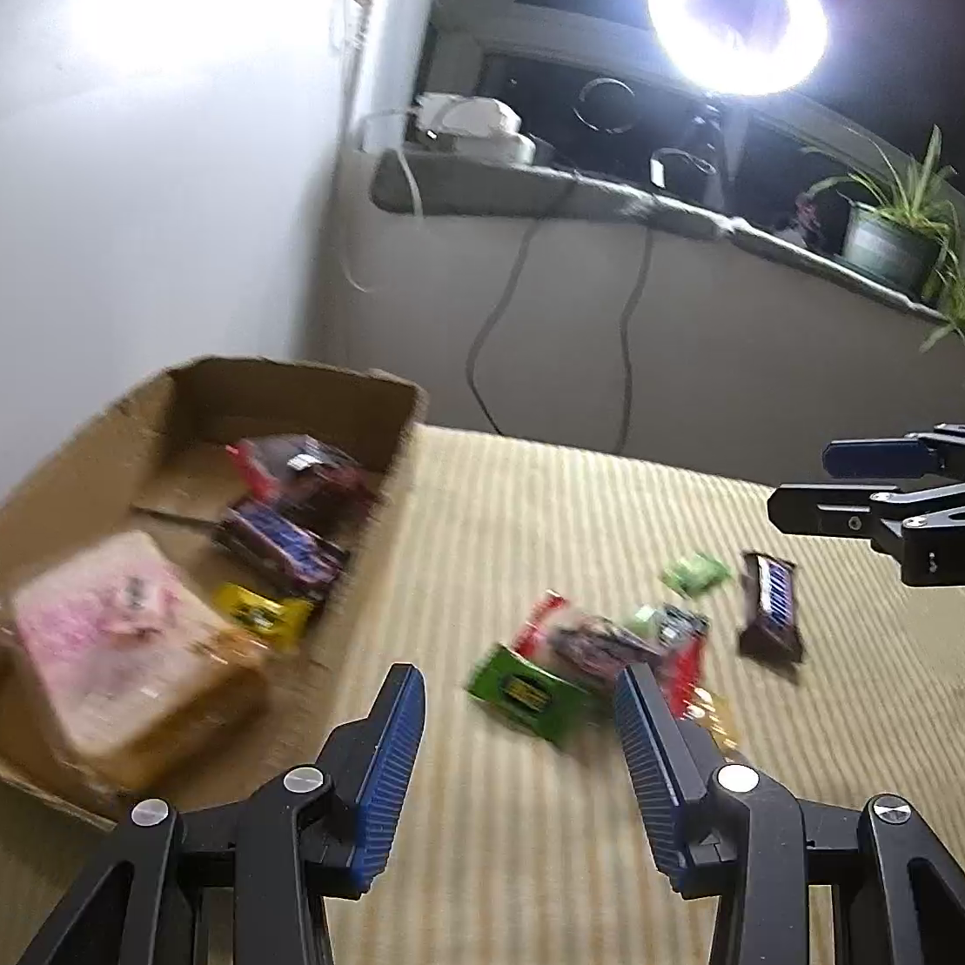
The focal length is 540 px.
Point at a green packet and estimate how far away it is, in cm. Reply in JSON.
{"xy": [542, 701], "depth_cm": 20.9}
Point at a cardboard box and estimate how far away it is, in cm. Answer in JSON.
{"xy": [150, 466], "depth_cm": 26.1}
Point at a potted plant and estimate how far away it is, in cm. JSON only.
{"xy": [901, 238], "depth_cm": 53.0}
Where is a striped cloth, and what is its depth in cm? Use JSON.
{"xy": [519, 949], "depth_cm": 13.8}
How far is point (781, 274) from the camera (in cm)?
55.6
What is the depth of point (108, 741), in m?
0.12
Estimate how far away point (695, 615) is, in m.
0.27
